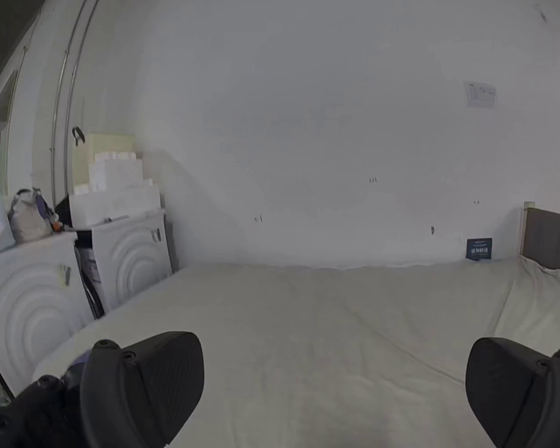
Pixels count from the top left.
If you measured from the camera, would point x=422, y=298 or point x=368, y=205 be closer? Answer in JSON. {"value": "point x=422, y=298"}
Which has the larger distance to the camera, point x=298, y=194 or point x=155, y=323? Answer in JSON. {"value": "point x=298, y=194"}
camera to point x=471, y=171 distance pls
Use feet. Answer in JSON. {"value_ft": 3.6}
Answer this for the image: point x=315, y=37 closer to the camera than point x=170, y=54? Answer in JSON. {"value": true}
